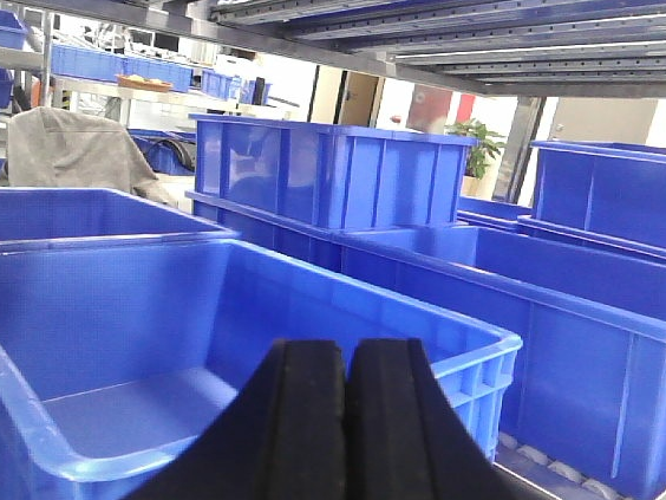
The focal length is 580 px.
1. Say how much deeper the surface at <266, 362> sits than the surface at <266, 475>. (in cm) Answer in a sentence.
The surface at <266, 362> is 2.9 centimeters farther back.
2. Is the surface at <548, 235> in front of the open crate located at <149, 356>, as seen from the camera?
no
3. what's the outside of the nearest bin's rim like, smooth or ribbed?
it's ribbed, with little vertical ridges under the lip.
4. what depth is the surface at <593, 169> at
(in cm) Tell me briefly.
About 101.4 centimeters from the camera.
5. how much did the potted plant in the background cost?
there's no way to tell what the plant cost from this photo.
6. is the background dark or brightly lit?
it's brightly lit, with some pale areas looking washed out.
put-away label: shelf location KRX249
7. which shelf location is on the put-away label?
the label says shelf location KRX249.
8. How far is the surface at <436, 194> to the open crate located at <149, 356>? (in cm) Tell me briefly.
Somewhere around 54.4 centimeters.
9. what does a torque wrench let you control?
it lets you control how tightly a bolt or nut gets turned.
